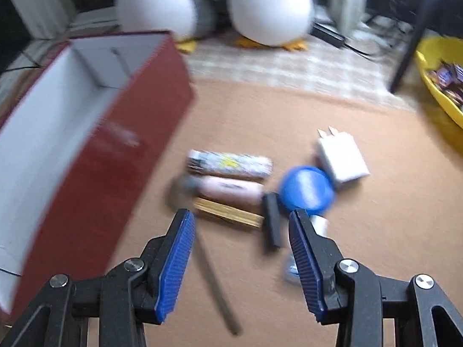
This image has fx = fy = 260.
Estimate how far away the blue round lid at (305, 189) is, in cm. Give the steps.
Real span ≈ 5.0 cm
Edges: (280, 185), (334, 194)
Span in the image = √((334 − 280)² + (194 − 185)²) = 55 px
Distance from the camera = focal length × real span / span in the image = 260 × 5.0 / 55 = 23.6 cm
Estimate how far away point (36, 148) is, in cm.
27.9
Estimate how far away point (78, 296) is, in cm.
6.0
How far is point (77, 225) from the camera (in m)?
0.170
